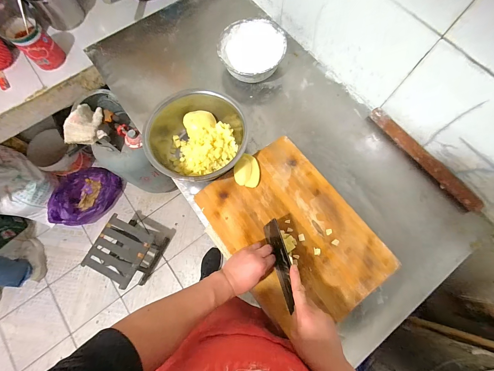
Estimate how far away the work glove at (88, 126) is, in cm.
80.4
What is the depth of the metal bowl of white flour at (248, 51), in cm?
69.4
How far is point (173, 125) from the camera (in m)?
0.566
